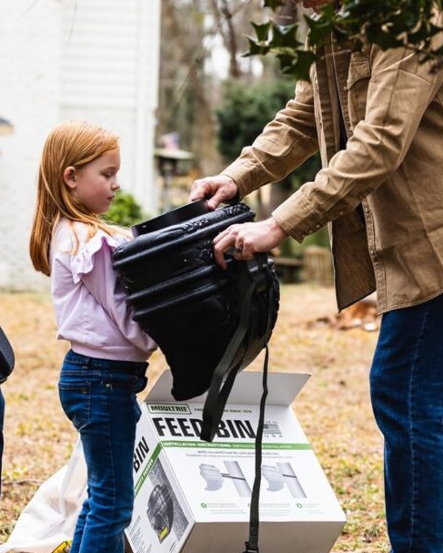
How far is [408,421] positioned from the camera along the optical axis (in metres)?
3.55

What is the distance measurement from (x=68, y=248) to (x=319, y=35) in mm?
1153

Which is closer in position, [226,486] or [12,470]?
[226,486]

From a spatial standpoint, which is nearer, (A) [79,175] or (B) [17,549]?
(A) [79,175]

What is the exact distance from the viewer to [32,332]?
1243cm

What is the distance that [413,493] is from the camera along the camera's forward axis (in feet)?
11.7

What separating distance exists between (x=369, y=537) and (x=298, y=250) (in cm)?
1560

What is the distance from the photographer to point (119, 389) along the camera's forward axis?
3.56m

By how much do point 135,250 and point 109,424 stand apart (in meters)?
0.56

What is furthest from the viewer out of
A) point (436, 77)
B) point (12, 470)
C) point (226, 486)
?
point (12, 470)

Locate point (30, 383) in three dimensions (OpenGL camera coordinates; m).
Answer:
(-1.54, -0.86, -9.67)

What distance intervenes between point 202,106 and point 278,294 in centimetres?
2916

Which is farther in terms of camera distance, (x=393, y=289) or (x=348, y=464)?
(x=348, y=464)

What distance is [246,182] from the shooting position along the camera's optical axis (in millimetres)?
4029

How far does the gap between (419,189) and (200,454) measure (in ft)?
4.33

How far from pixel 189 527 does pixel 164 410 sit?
0.55 metres

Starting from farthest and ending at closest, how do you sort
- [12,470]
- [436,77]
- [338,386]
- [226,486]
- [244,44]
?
[244,44], [338,386], [12,470], [226,486], [436,77]

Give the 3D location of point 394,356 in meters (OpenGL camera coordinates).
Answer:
(0.52, -0.24, -3.53)

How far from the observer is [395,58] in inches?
129

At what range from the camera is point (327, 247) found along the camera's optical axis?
71.6 feet

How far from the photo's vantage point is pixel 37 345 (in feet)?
37.9

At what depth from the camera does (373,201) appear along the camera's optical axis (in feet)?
11.7

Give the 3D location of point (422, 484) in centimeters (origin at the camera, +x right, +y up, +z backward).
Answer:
(61, -63, -357)
